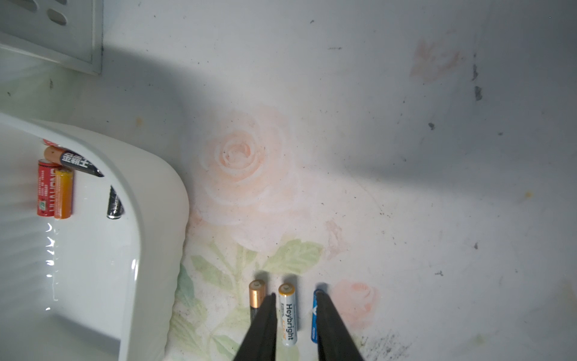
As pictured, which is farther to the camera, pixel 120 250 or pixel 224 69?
pixel 120 250

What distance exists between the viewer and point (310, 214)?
16.5 centimetres

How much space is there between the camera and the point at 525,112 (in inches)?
5.26

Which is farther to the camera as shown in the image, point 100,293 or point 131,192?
point 100,293

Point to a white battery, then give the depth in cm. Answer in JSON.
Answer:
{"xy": [288, 312], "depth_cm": 16.9}

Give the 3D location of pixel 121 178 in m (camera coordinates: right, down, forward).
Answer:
(-0.091, -0.003, 0.109)

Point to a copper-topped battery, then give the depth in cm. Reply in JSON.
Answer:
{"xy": [256, 297], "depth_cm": 17.1}

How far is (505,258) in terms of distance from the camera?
0.497ft

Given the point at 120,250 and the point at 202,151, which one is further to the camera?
the point at 120,250

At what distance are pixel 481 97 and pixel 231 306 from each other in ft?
0.821

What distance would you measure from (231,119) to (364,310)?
7.30 inches

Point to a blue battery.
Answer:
(314, 312)

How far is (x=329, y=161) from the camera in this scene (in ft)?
0.512

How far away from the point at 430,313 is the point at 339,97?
178 millimetres

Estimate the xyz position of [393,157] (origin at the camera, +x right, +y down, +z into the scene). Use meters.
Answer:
(0.077, -0.019, 0.149)

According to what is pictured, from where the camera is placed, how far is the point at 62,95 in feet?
0.582

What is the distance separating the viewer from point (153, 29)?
15.6cm

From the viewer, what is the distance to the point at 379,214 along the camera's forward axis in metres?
0.158

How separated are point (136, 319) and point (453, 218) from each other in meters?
0.228

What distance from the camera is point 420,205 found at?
15.3cm
